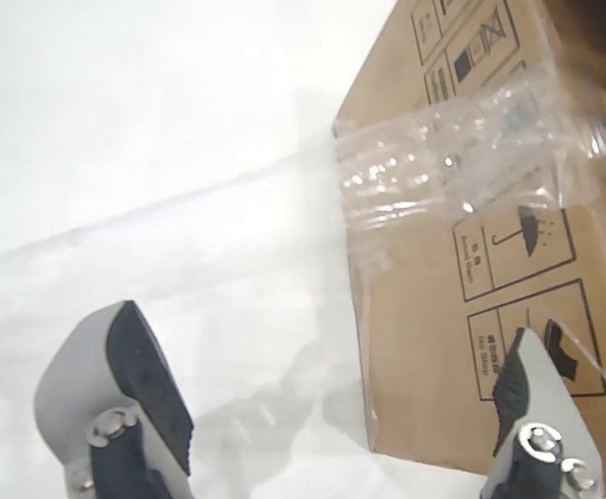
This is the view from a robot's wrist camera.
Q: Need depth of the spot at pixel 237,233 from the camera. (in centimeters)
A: Maybe 24 centimeters.
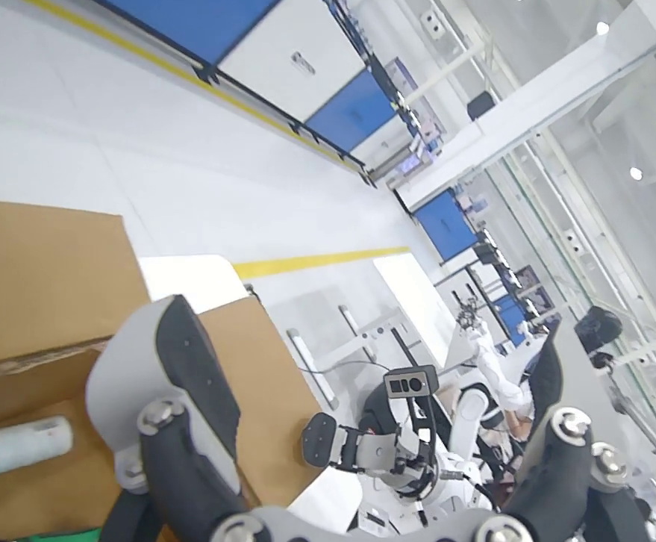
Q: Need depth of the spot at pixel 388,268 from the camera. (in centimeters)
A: Maybe 185 centimeters.
